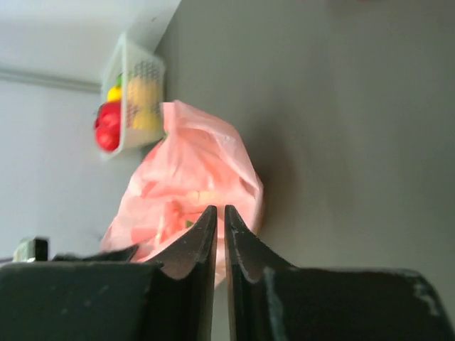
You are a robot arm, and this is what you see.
| the bag near (200, 167) offset from the jaw tips along pointing direction | 10.7 centimetres |
| the bag near (200, 167) left-right relation to gripper | left |
